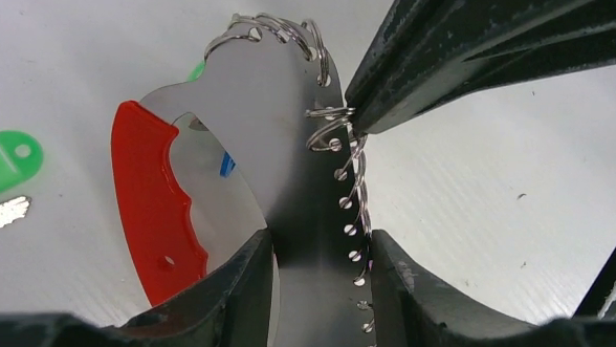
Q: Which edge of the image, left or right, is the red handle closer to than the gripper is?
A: Left
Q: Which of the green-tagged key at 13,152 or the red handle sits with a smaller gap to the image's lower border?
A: The red handle
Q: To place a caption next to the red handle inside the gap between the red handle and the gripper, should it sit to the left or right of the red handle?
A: Right
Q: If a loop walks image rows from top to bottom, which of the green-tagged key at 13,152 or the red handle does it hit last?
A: The red handle
